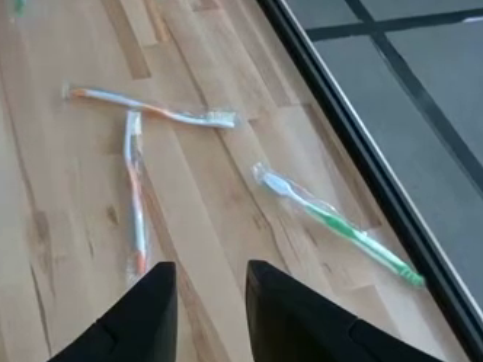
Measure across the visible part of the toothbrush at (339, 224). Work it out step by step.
Physical size ≈ 19.9 cm
Edge pixels: (255, 167), (424, 281)
Size in the image = √((424 − 255)² + (281 − 167)²) = 204 px
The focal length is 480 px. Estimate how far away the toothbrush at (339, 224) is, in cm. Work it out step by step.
Depth = focal length × physical size ÷ size in the image = 480 × 19.9 ÷ 204 = 46.8 cm
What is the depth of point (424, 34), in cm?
201.0
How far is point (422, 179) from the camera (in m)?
1.62
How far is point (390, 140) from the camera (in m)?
1.68
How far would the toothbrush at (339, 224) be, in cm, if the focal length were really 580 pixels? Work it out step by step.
Depth = focal length × physical size ÷ size in the image = 580 × 19.9 ÷ 204 = 56.6 cm
